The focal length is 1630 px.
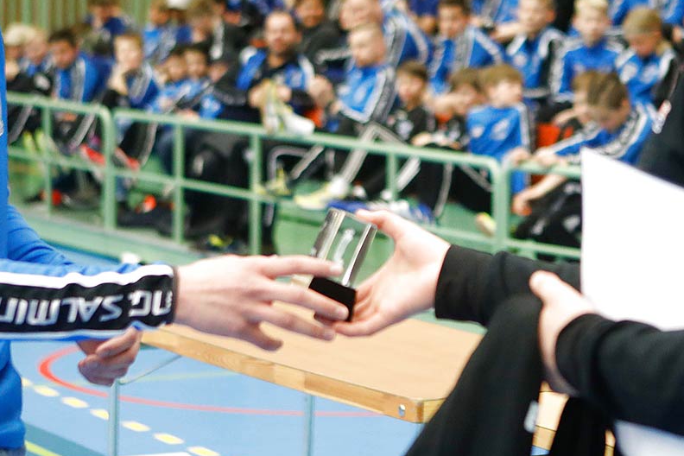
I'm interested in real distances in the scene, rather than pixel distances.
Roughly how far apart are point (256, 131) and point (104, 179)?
7.68 ft

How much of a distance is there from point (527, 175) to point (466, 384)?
8.00 meters

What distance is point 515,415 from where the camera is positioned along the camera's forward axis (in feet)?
5.89

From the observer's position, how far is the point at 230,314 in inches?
86.4

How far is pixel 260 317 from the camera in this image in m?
2.20

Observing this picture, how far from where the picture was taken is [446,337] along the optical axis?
5112 millimetres

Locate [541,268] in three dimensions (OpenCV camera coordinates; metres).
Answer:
(0.23, 0.05, 1.91)

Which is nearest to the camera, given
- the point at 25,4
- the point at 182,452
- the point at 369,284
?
the point at 369,284

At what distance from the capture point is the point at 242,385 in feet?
28.2

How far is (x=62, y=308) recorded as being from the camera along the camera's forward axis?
2191mm

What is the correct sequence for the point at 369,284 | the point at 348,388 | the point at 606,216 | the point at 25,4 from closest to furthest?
the point at 606,216
the point at 369,284
the point at 348,388
the point at 25,4

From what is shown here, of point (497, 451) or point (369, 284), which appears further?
point (369, 284)

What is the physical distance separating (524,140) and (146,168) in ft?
12.6

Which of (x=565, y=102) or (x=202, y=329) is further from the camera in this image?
(x=565, y=102)

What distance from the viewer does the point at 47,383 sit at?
27.6ft

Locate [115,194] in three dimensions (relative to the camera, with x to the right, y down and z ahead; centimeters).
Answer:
(-172, -26, 1251)

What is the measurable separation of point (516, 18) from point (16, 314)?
10.0m

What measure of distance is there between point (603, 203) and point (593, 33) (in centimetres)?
853

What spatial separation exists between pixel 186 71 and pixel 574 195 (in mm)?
4976

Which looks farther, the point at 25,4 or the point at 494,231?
the point at 25,4

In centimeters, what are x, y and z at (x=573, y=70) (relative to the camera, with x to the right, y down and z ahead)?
(149, -101, 1043)

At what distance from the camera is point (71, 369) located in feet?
29.0

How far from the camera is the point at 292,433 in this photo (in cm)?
749
